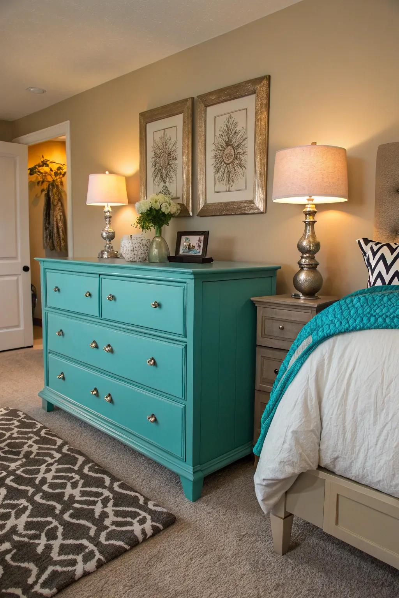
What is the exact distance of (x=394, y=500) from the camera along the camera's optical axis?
129cm

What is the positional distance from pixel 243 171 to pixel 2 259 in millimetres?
2963

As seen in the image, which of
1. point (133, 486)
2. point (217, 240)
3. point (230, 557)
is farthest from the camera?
point (217, 240)

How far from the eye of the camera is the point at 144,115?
324 centimetres

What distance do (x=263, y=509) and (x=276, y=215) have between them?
155 cm

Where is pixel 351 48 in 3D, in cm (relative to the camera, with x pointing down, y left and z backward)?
(-120, -73, -214)

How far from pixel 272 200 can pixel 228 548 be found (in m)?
1.57

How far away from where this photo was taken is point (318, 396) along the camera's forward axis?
55.2 inches

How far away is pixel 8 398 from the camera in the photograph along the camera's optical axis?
316cm

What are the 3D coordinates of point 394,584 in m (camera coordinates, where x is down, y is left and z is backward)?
(0.91, -0.62, -1.43)

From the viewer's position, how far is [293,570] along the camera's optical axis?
4.92 ft

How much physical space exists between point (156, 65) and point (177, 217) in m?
1.10

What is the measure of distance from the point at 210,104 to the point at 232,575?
8.15 feet

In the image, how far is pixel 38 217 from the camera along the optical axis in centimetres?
567

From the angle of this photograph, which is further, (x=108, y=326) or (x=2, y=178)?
(x=2, y=178)

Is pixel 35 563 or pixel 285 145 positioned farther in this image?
pixel 285 145

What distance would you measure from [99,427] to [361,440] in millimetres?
1569

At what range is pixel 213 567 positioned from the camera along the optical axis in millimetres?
1511

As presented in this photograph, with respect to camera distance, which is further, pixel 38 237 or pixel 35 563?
pixel 38 237

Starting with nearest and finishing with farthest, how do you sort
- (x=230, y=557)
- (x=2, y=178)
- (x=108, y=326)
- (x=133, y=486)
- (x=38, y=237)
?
1. (x=230, y=557)
2. (x=133, y=486)
3. (x=108, y=326)
4. (x=2, y=178)
5. (x=38, y=237)

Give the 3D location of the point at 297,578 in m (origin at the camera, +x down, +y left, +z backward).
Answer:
(0.91, -0.32, -1.46)

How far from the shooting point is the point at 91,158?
12.5 ft

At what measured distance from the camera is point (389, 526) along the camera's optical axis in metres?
1.31
